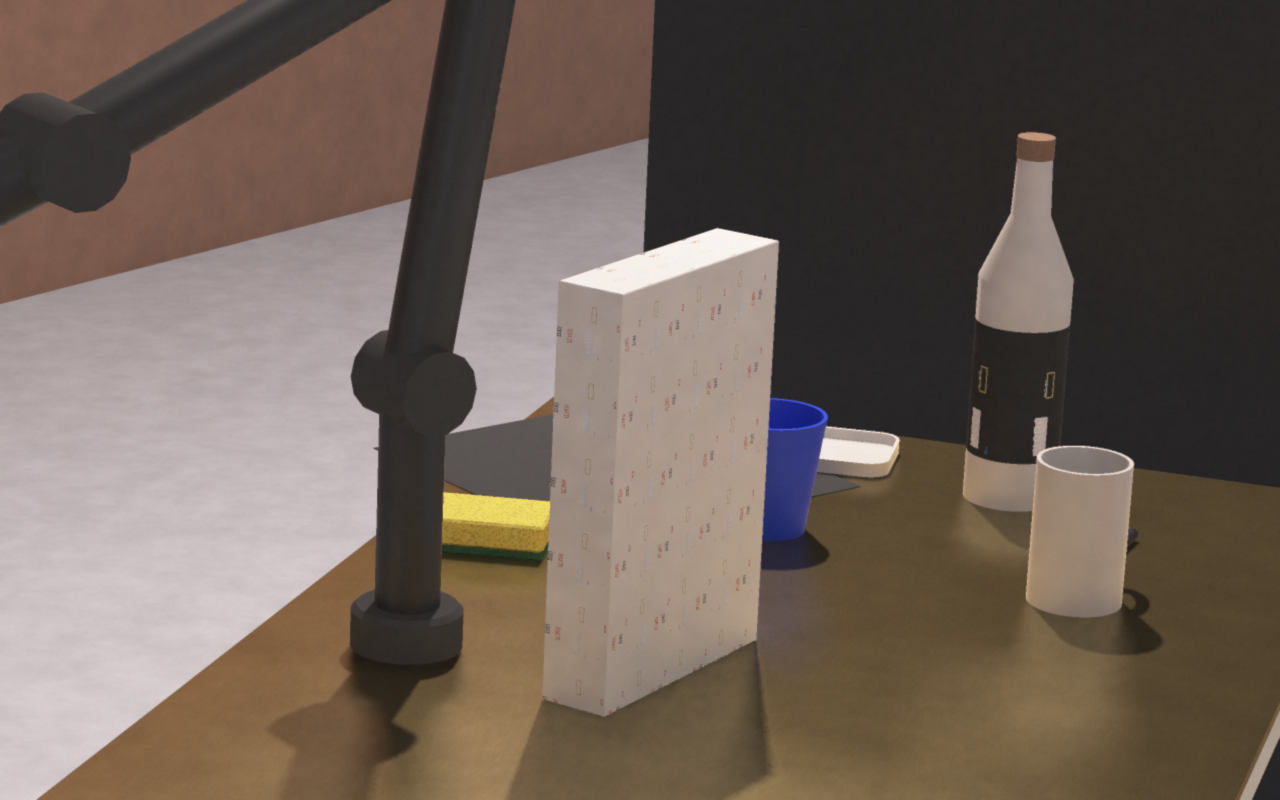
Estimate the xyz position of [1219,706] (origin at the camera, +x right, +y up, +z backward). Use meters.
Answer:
(0.405, -0.214, -2.580)

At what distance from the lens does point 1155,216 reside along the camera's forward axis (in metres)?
3.311

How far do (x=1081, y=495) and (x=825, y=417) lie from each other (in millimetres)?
250

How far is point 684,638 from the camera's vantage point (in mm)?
2579

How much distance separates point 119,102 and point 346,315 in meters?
3.800

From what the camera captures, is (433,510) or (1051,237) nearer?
(433,510)

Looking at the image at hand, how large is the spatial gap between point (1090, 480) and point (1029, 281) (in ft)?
0.864

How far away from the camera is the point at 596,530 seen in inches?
97.54

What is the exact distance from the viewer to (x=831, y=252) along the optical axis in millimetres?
3416

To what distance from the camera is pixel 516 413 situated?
218.39 inches

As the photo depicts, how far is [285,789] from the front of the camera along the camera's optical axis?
236.5cm

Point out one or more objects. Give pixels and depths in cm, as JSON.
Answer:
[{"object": "bottle", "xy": [1019, 342], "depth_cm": 293.9}, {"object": "sponge", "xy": [495, 526], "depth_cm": 280.9}]

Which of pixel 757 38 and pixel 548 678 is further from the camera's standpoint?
pixel 757 38

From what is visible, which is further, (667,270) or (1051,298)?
(1051,298)

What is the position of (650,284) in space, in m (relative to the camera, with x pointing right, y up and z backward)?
(0.007, 0.077, -2.451)

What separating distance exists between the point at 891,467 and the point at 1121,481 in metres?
0.379

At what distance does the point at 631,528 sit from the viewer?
8.170ft

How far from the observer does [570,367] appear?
2.460 metres
